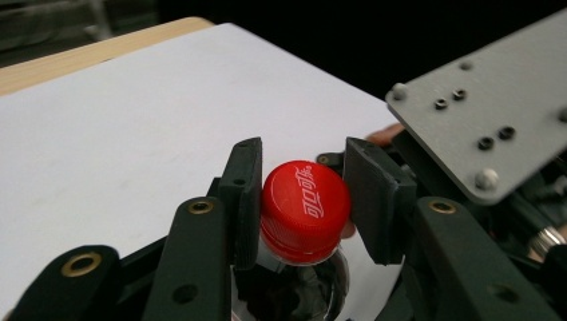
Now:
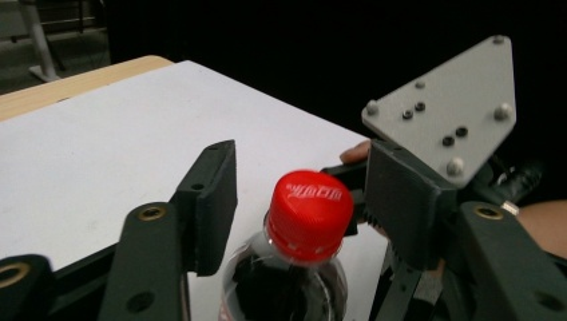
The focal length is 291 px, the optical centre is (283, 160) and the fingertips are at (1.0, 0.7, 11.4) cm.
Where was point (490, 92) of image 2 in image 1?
[558, 84]
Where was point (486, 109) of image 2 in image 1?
[548, 105]
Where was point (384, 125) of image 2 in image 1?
[410, 114]
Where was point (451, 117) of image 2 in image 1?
[498, 112]
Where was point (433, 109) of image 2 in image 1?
[477, 99]
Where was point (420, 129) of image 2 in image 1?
[453, 124]
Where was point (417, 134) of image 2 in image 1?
[448, 130]
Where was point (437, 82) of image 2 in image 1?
[491, 63]
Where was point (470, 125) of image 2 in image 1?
[521, 125]
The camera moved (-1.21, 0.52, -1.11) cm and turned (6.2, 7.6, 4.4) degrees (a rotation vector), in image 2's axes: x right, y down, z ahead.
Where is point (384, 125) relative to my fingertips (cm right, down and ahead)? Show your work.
Same point in image 1: (410, 114)
Lens distortion: small
With the camera's turn undone = (410, 114) rotated by (-6.2, -7.6, -4.4) degrees = (363, 140)
Parallax in x = 363 − 384 = -21 px
Pixels from centre = 363 − 283 = 80 px
Depth = (focal length × move right − pixels from centre × move ahead) / parallax = (291 × (-1.21) − 80 × (-1.11)) / (-21) = (-352.11 − (-88.8)) / (-21) = -263.31 / (-21) = 12.5 cm
Right of the camera = (x − centre x) × depth / focal length = (384 − 283) × 12.5 / 291 = 4.3 cm
Down from the camera = (y − centre y) × depth / focal length = (125 − 160) × 12.5 / 291 = -1.5 cm
From the fingertips = (right, down, depth) − fingertips = (4.3, -1.5, 12.5) − (1.0, 0.7, 11.4) = (3.3, -2.2, 1.1) cm
Between the fingers? no
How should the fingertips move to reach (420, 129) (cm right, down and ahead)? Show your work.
Same point in image 1: (453, 124)
Lens distortion: small
With the camera's turn undone = (453, 124) rotated by (-6.2, -7.6, -4.4) degrees = (402, 146)
Parallax in x = 402 − 420 = -18 px
Pixels from centre = 402 − 283 = 119 px
Depth = (focal length × move right − pixels from centre × move ahead) / parallax = (291 × (-1.21) − 119 × (-1.11)) / (-18) = (-352.11 − (-132.09)) / (-18) = -220.02 / (-18) = 12.2 cm
Right of the camera = (x − centre x) × depth / focal length = (420 − 283) × 12.2 / 291 = 5.7 cm
Down from the camera = (y − centre y) × depth / focal length = (129 − 160) × 12.2 / 291 = -1.3 cm
From the fingertips = (right, down, depth) − fingertips = (5.7, -1.3, 12.2) − (1.0, 0.7, 11.4) = (4.7, -2.0, 0.8) cm
Between the fingers? maybe
